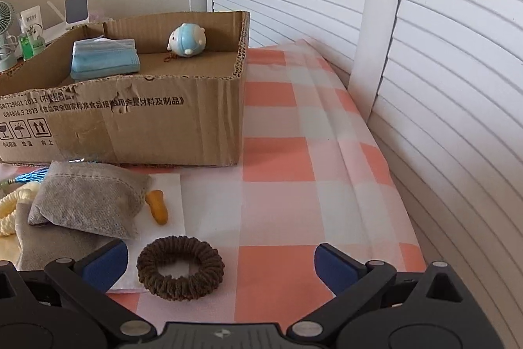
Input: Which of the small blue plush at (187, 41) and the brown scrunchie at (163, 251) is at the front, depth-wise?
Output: The brown scrunchie.
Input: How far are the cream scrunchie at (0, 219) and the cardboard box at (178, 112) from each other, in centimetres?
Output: 15.6 cm.
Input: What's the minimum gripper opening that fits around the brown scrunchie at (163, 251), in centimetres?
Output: 4.8 cm.
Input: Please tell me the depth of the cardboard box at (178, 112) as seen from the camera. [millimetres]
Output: 190 mm.
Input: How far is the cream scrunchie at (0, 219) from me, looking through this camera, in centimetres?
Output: 17.0 cm.
